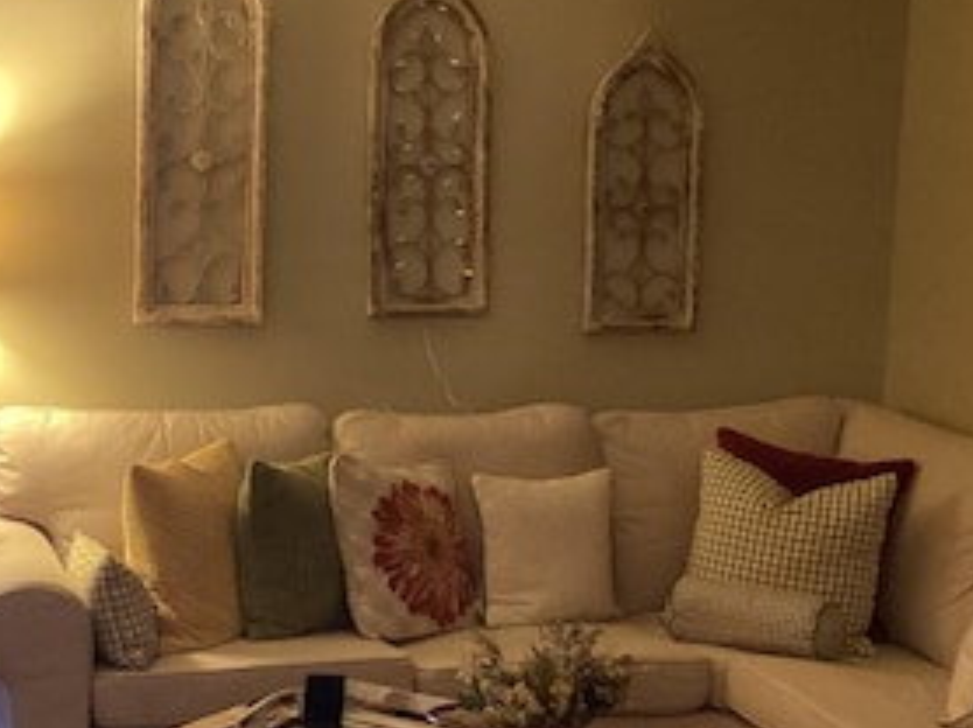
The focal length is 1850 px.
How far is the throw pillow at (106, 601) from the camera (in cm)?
392.0
